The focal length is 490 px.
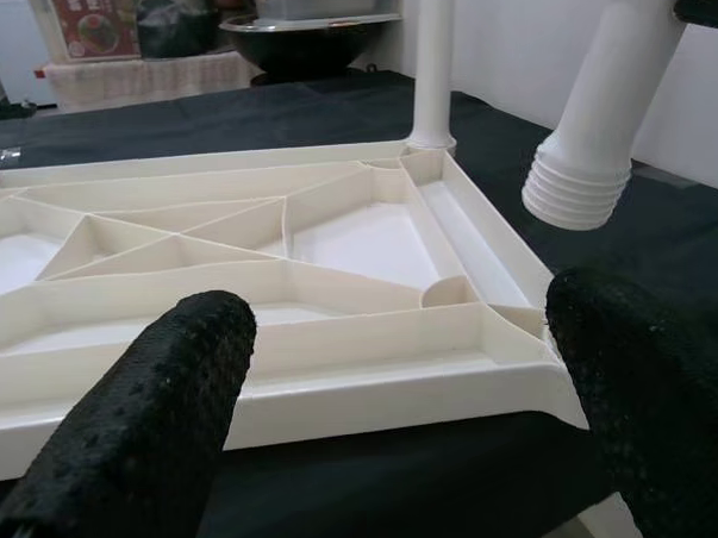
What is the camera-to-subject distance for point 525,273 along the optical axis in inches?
12.46

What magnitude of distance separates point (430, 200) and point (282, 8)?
732 mm

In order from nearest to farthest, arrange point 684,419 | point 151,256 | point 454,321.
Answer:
point 684,419, point 454,321, point 151,256

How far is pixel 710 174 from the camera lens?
50.4 cm

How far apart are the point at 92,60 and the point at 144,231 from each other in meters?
1.145

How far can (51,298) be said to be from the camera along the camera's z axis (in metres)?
0.318

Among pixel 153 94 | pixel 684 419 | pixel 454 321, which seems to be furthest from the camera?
pixel 153 94

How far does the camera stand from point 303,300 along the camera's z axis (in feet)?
1.061

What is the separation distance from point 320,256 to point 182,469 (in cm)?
31.4

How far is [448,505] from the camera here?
24.0cm

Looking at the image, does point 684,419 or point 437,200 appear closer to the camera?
point 684,419

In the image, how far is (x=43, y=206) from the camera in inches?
17.15

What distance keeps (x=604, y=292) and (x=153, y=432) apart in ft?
0.240

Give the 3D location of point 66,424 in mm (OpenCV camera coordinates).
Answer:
(-37, 20, 62)

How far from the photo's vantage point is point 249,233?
402 millimetres

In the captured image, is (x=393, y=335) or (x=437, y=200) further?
(x=437, y=200)

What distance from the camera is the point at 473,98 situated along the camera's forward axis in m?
0.828

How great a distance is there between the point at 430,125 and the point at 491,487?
14.40 inches

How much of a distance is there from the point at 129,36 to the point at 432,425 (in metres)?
1.369

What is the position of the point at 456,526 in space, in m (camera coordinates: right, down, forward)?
(0.050, 0.132, 0.249)

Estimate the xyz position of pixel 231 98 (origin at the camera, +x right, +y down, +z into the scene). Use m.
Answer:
(-0.227, -0.306, 0.869)

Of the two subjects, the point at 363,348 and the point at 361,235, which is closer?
the point at 363,348

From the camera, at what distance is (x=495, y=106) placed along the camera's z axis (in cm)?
79.3
